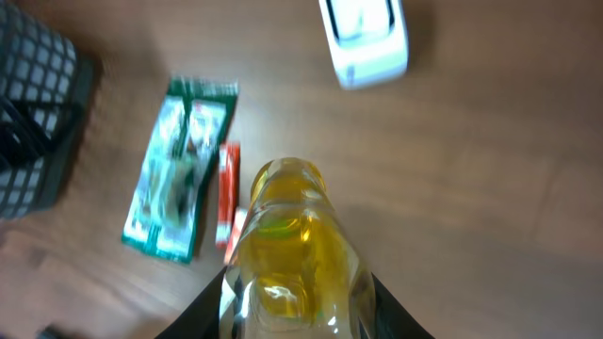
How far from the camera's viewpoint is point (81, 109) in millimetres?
601

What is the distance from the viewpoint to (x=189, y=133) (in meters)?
0.494

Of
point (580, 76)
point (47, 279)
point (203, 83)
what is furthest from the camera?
point (47, 279)

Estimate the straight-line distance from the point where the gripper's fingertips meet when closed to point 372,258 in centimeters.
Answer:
32.3

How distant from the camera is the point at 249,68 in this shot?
492 millimetres

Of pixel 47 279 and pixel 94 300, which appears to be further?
pixel 47 279

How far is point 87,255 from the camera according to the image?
55.2 cm

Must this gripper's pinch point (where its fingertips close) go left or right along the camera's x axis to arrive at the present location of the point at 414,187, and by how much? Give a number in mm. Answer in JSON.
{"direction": "right", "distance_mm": 147}

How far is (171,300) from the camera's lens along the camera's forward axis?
1.581ft

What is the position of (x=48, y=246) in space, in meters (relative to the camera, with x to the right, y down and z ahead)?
(-0.486, 0.151, 0.588)

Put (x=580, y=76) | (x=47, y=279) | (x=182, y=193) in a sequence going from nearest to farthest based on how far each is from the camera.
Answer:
(x=580, y=76) → (x=182, y=193) → (x=47, y=279)

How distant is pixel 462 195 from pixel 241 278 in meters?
0.360

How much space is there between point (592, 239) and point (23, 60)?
81.5 cm

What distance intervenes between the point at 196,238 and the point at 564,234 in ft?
1.568

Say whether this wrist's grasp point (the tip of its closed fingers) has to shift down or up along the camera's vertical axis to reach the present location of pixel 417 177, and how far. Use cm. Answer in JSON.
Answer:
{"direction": "up", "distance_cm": 2.4}

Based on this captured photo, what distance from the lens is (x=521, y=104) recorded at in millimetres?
361

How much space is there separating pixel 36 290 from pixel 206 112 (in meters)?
0.493

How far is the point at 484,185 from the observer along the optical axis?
36.2 centimetres

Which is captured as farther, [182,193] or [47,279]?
[47,279]

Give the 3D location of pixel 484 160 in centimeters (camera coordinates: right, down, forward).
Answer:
(22.4, -1.0, 36.6)

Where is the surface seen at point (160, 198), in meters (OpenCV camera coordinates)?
(-0.204, 0.044, 0.451)

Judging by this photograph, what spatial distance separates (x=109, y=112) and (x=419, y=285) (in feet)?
1.988

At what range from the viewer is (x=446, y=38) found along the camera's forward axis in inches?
15.68

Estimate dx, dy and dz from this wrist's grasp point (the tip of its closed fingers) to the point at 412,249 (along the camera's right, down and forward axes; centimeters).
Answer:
(14.1, 6.5, 28.4)

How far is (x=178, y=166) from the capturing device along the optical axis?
0.460 m

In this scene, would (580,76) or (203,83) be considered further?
(203,83)

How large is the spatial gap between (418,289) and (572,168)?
21.9 centimetres
